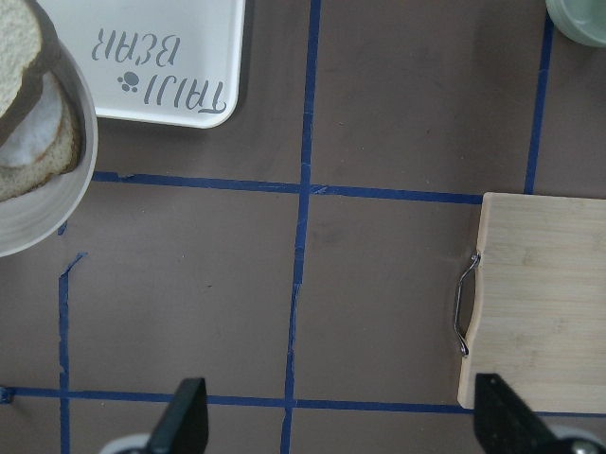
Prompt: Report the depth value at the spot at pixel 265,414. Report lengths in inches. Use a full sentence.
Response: Seen from the camera, the spot at pixel 265,414 lies at a depth of 19.3 in.

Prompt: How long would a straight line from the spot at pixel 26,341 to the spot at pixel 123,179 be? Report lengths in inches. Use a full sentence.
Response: The actual distance between the spot at pixel 26,341 and the spot at pixel 123,179 is close to 8.0 in.

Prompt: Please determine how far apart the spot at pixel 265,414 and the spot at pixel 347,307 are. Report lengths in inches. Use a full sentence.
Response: The distance from the spot at pixel 265,414 to the spot at pixel 347,307 is 6.0 in.

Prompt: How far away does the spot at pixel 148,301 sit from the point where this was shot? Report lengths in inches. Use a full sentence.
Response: The spot at pixel 148,301 has a depth from the camera of 18.3 in.

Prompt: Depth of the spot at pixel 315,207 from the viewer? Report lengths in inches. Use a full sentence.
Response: Looking through the camera, the spot at pixel 315,207 is about 18.1 in away.

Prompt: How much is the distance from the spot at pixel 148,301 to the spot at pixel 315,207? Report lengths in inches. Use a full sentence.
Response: The actual distance between the spot at pixel 148,301 and the spot at pixel 315,207 is close to 8.0 in.

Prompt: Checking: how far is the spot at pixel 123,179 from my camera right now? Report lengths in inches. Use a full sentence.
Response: The spot at pixel 123,179 sits 17.6 in from the camera.

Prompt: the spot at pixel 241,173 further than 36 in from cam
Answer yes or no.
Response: No

